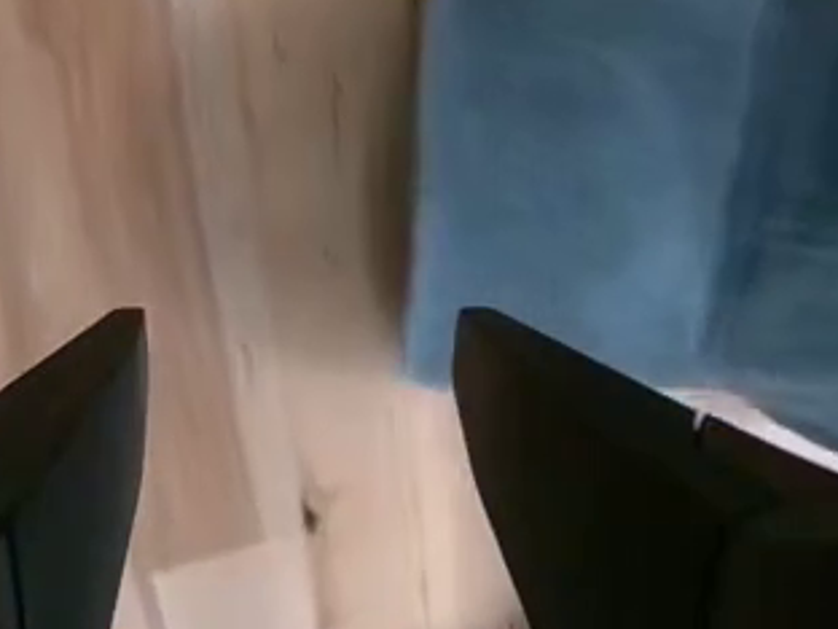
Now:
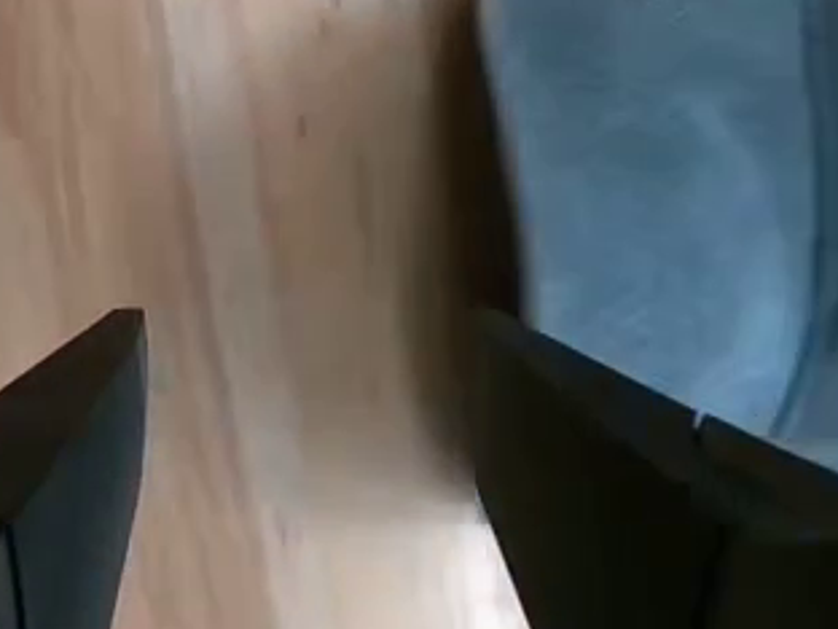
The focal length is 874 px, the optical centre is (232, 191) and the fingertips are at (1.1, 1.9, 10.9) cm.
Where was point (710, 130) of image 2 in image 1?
[636, 84]
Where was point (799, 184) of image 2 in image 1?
[723, 139]
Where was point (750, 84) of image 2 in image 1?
[694, 43]
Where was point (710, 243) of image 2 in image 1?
[613, 185]
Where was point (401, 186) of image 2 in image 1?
[372, 101]
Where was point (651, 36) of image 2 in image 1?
out of view
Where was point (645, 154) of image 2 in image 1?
[562, 102]
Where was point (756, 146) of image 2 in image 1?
[682, 102]
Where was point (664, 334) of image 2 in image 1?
[559, 260]
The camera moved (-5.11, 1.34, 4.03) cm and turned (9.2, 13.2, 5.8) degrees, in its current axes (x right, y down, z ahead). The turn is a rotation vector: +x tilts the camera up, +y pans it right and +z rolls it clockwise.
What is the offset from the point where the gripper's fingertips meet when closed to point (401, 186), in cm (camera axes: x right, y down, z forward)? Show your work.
Same point in image 1: (372, 101)
Lens distortion: small
Corrected for the turn = (372, 101) rotated by (-9.2, -13.2, -5.8) degrees = (167, 239)
Parallax in x = 167 - 401 = -234 px
Pixels from centre = 167 - 232 = -65 px
Depth = (focal length · move right - pixels from centre · move ahead) / parallax = (874 · (-5.11) - (-65) · 4.03) / (-234) = (-4466.14 - (-261.95)) / (-234) = -4204.19 / (-234) = 18.0 cm
Right of the camera = (x - centre x) · depth / focal length = (401 - 232) · 18.0 / 874 = 3.5 cm
Down from the camera = (y - centre y) · depth / focal length = (186 - 191) · 18.0 / 874 = -0.1 cm
From the fingertips = (right, down, depth) - fingertips = (3.5, -0.1, 18.0) - (1.1, 1.9, 10.9) = (2.4, -2.0, 7.1) cm
Is that point where the fingertips would close? no
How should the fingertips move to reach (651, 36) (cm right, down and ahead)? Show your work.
Same point in image 1: out of view, so can't triangulate
Depth by eye ≈ 17.6 cm
Right of the camera = (x - centre x) · depth / focal length = (651 - 232) · 17.6 / 874 = 8.4 cm
Down from the camera = (y - centre y) · depth / focal length = (36 - 191) · 17.6 / 874 = -3.1 cm
From the fingertips = (right, down, depth) - fingertips = (8.4, -3.1, 17.6) - (1.1, 1.9, 10.9) = (7.3, -5.0, 6.7) cm
Is that point where the fingertips would close? no
